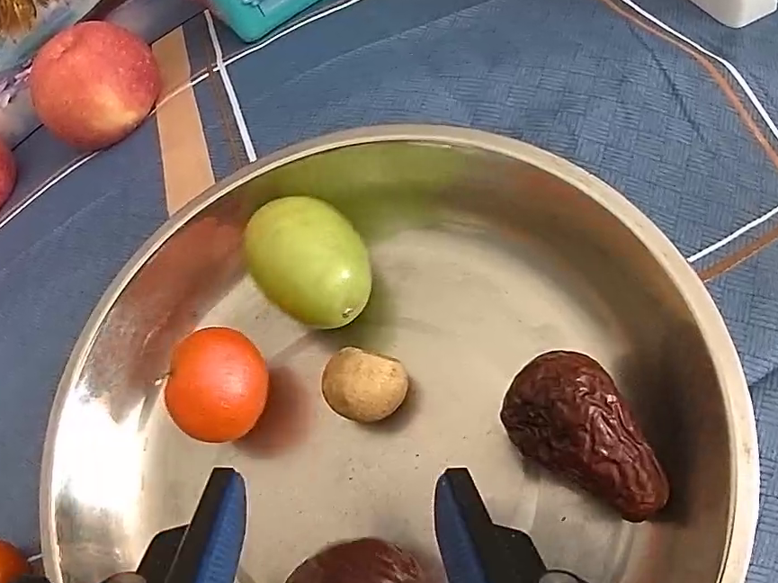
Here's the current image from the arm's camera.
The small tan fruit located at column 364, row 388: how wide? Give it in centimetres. 3 cm
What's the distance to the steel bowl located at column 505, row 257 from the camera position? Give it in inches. 7 in
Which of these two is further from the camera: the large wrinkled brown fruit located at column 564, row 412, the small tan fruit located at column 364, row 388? the small tan fruit
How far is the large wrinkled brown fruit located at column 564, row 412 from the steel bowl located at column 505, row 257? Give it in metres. 0.07 m
